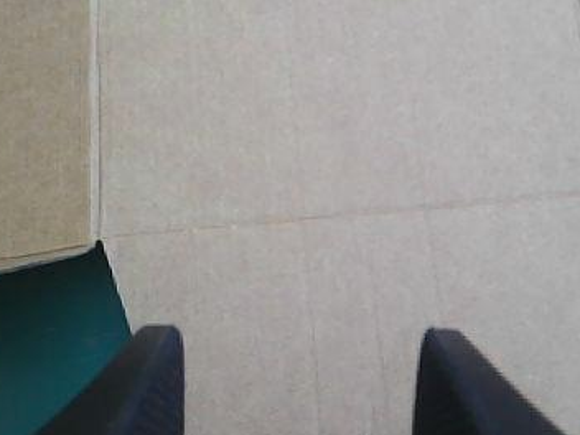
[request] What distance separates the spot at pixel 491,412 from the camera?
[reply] About 0.095 m
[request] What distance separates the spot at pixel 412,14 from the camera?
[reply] About 0.309 m
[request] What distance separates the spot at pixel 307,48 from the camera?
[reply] About 0.311 m
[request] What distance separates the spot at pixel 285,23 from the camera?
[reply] About 0.316 m
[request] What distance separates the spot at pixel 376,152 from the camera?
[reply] About 0.294 m
